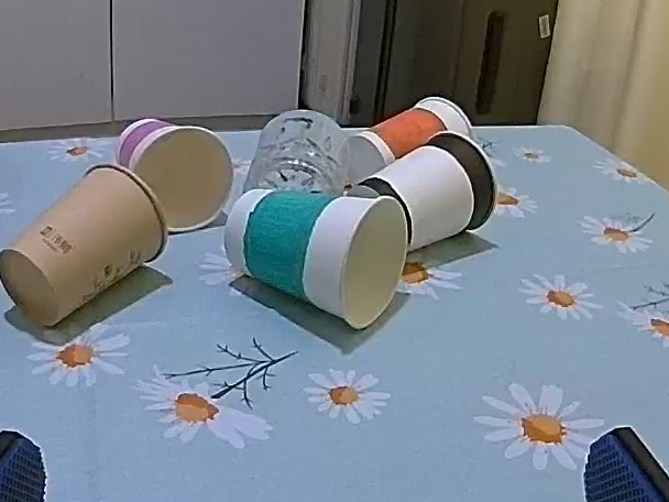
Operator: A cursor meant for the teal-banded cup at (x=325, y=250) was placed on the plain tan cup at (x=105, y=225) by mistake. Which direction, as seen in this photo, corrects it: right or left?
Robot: right
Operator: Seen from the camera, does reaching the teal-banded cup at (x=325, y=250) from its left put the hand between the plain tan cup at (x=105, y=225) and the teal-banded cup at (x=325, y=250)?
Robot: yes
